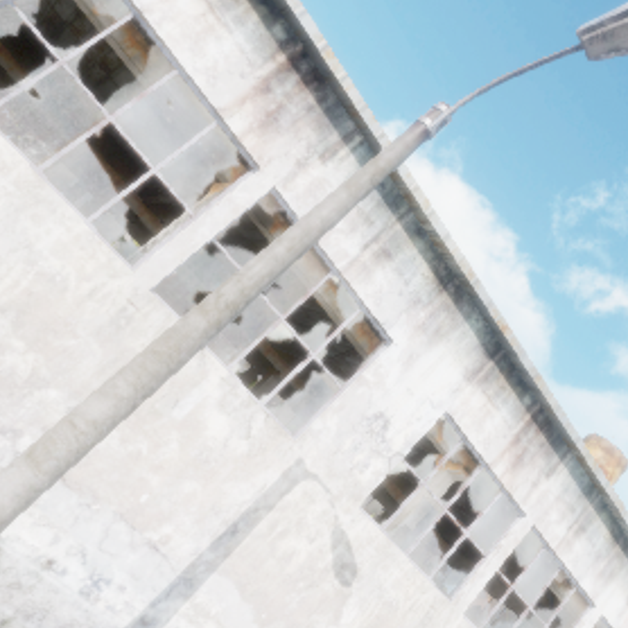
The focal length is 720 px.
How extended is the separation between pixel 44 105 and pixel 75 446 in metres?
20.6

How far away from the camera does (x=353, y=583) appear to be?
14396 mm

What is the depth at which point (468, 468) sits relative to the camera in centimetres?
1887

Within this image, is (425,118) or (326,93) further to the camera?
(326,93)

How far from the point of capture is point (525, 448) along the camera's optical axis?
15.8 meters

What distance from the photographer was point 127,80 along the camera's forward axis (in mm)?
22849

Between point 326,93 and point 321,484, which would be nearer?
point 326,93

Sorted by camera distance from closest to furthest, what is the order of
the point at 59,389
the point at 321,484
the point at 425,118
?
the point at 425,118, the point at 59,389, the point at 321,484

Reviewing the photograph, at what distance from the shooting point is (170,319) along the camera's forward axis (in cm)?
1232

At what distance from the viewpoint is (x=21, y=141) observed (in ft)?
117

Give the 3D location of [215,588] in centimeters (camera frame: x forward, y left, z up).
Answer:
(1324, 161, -486)

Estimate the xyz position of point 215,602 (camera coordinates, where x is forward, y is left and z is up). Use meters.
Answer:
(13.27, 1.62, -5.11)

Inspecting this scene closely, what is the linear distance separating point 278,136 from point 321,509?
682cm

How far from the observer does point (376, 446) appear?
1418 centimetres

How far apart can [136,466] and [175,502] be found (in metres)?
0.92

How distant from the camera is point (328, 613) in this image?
46.7ft

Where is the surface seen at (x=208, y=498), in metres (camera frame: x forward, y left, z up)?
(12.97, 1.68, -3.18)

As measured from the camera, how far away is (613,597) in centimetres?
1781

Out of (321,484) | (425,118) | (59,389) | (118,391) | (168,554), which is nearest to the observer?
(118,391)

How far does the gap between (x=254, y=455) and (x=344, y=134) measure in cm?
588

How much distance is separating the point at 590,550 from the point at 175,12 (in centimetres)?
1487

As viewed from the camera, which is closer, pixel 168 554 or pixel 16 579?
pixel 16 579

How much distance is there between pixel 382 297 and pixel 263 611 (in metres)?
6.23
